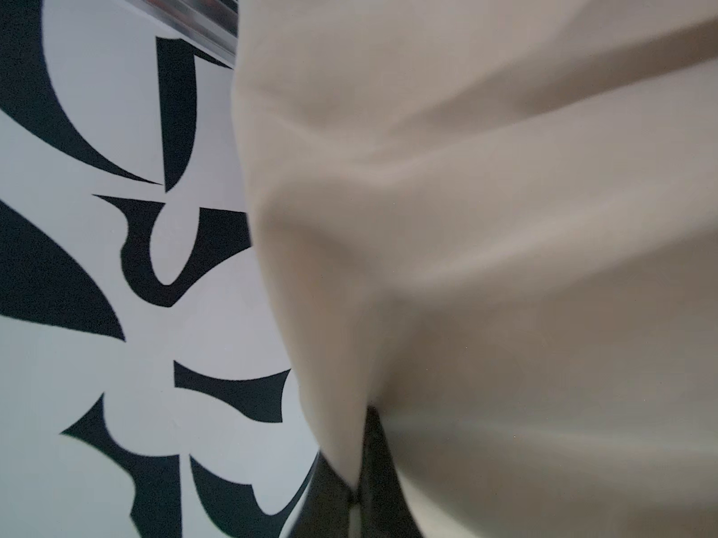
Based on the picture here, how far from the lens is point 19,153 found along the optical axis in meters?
0.16

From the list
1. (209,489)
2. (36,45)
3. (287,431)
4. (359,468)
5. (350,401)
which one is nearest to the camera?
(359,468)

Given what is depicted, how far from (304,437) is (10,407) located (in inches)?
8.71

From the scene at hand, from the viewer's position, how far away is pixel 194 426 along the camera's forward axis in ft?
0.73

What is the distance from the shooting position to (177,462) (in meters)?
0.21

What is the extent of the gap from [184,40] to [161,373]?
242mm

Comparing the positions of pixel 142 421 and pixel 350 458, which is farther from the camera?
pixel 142 421

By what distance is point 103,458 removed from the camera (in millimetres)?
179

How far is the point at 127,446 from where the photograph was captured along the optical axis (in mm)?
188

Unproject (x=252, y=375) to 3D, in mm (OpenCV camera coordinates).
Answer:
(-94, 88, 266)

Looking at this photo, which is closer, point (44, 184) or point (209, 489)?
point (44, 184)

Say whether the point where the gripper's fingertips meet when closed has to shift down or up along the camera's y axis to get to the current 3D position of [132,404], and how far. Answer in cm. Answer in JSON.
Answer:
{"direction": "down", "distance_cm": 3.4}

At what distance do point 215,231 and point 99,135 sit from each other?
9.2 centimetres

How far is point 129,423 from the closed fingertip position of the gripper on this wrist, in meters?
0.18

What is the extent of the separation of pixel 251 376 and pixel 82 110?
8.47 inches

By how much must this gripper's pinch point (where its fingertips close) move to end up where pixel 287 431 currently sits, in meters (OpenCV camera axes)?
(-0.065, 0.098, 0.197)

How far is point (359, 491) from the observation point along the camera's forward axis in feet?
0.23

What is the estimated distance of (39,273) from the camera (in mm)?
160

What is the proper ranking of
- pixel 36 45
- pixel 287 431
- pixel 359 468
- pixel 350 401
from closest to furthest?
1. pixel 359 468
2. pixel 350 401
3. pixel 36 45
4. pixel 287 431

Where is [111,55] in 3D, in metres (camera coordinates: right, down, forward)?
(-0.167, -0.134, 0.192)

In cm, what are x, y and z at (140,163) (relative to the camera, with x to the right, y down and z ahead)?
(-15.3, -6.9, 20.3)

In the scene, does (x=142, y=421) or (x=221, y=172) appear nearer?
(x=142, y=421)

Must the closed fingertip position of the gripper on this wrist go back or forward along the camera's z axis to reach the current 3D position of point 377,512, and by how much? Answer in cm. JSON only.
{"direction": "back", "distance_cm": 3.6}

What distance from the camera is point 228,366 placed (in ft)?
0.81

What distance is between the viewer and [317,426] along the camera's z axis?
3.51 inches

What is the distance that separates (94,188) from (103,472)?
0.531 ft

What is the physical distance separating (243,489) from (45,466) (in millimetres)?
138
